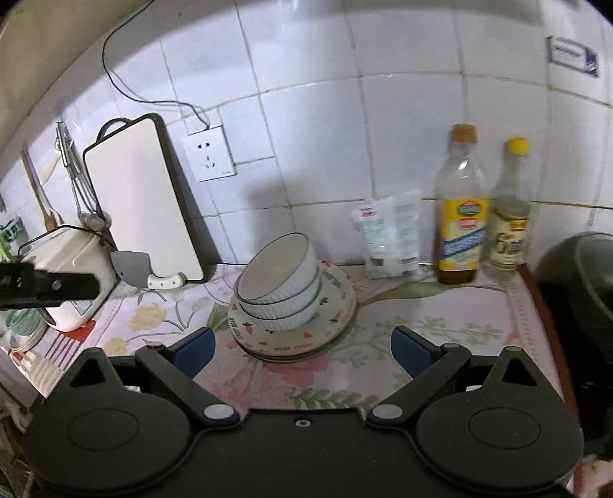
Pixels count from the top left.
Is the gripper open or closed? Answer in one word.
Open

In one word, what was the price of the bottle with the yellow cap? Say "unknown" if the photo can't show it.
Unknown

For this image, determine the depth of point x=370, y=37. Report lengths in centimeters.
Depth: 28.3 centimeters.

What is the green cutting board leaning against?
The board is white; it leans against the tiled wall.

Which sits further from the lens, point x=199, y=419 or the packet at x=389, y=238?
The packet at x=389, y=238 is farther.

Depth to the plates at x=295, y=337, please. Report lengths in centimeters.
Somewhere near 39.8 centimeters.

how about point x=227, y=292, is it farther than 90 centimeters from the camera
no

